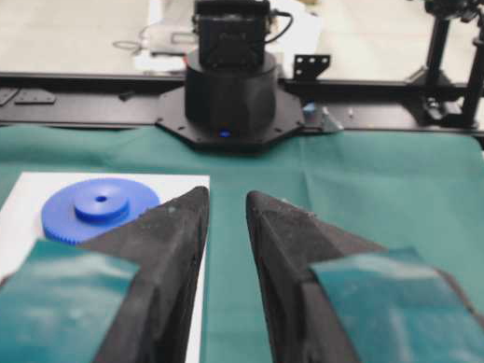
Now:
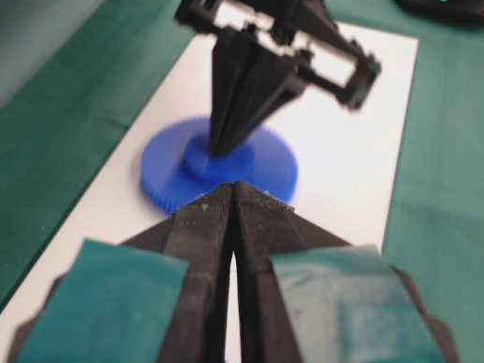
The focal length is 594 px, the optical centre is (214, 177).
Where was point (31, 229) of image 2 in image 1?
out of view
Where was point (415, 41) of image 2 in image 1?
[207, 178]
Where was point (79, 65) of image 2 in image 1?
out of view
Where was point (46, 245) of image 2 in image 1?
out of view
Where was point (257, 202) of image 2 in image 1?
on the gripper
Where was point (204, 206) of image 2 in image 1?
on the gripper
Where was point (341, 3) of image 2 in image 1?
[138, 155]
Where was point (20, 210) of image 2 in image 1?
out of view
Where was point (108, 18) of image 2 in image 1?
out of view
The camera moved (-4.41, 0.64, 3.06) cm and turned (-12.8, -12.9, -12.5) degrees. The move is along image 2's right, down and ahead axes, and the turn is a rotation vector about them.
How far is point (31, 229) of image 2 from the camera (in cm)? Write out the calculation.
Match in image 1: out of view, so can't triangulate
Depth by eye ≈ 36.8 cm
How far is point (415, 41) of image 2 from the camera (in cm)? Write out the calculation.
Match in image 1: (207, 178)
Lens distortion: small
With the camera's turn undone = (207, 178) rotated by (12.8, 12.9, 12.5) degrees = (359, 56)
Disparity in x = 359 - 415 = -56 px
Pixels from centre = 359 - 214 = 145 px
Depth = (focal length × move right - pixels from centre × move ahead) / disparity = (594 × (-4.41) - 145 × 3.06) / (-56) = (-2619.54 - 443.7) / (-56) = -3063.24 / (-56) = 54.7 cm
